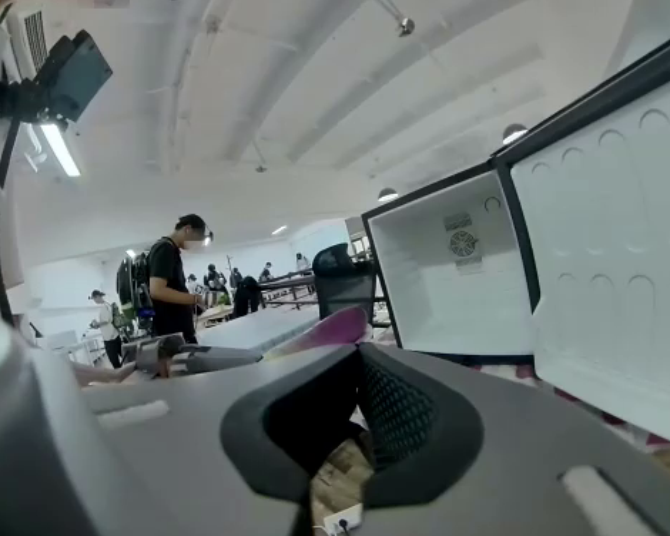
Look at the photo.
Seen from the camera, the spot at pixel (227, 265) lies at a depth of 480 centimeters.
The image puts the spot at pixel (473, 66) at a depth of 218 centimeters.
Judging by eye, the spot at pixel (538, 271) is 28 centimeters from the camera.
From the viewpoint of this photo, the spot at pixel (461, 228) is 62 centimeters away.
